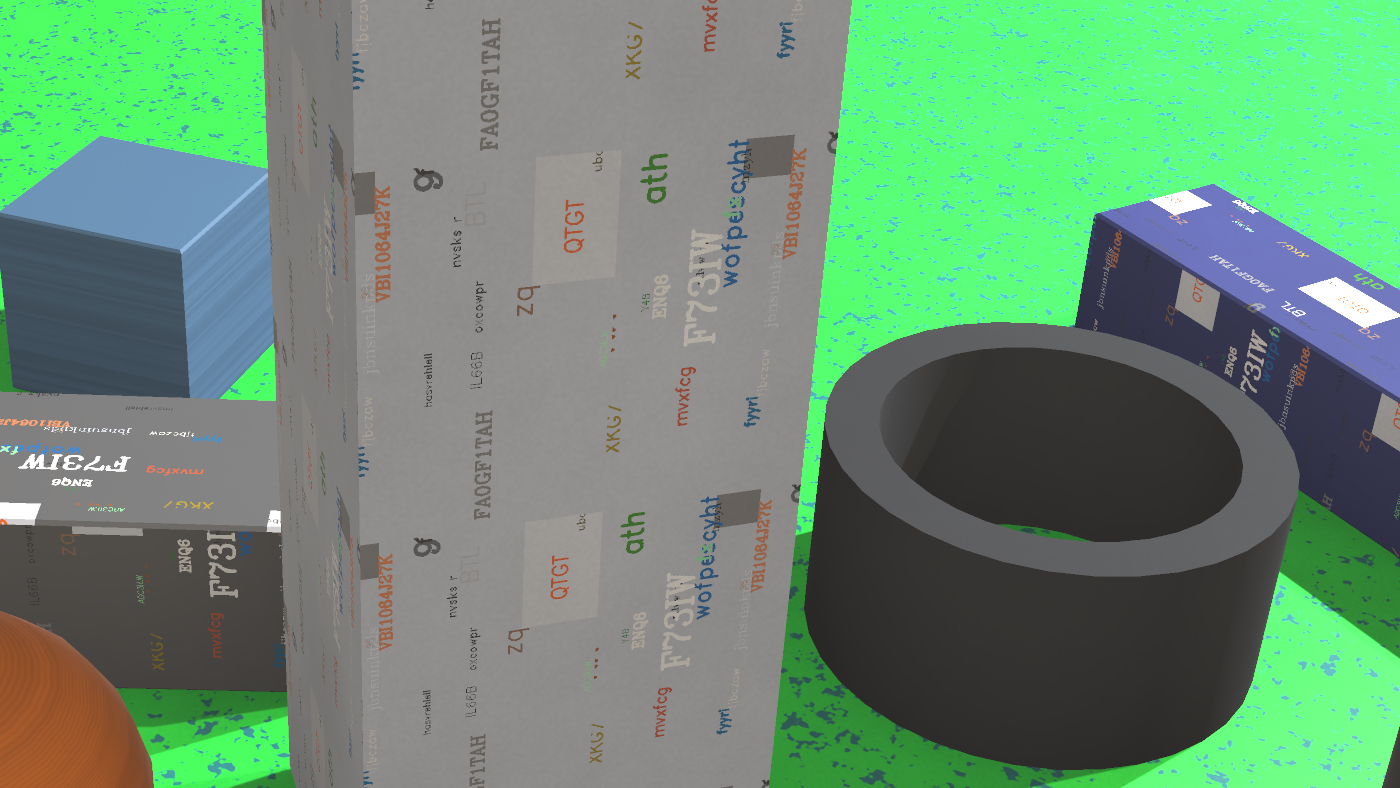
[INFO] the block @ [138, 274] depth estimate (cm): 52.2
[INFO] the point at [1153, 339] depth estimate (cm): 58.0
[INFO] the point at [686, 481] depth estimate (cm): 34.4
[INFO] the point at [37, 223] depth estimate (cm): 52.3
